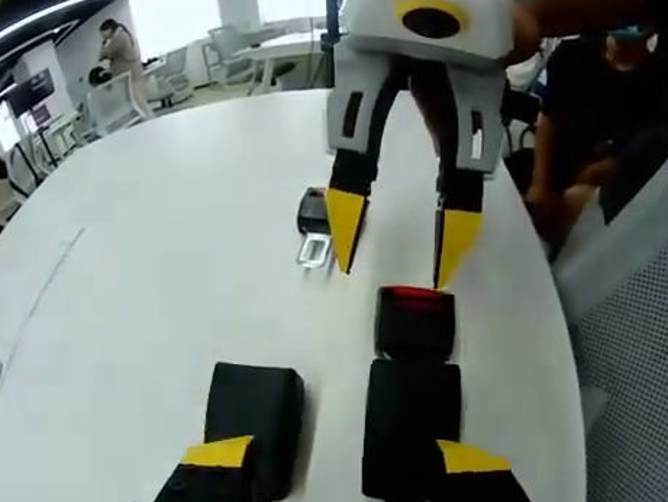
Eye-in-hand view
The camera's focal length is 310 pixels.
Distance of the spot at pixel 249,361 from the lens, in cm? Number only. 19.2
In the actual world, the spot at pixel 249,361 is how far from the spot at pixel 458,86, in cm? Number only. 21.3
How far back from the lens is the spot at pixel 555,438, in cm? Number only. 13.4
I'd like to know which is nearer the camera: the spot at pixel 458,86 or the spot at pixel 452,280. spot at pixel 458,86
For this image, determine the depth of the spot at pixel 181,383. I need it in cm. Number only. 18.1
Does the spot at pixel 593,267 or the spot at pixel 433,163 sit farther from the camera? spot at pixel 433,163
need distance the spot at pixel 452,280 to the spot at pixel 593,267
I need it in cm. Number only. 13.3
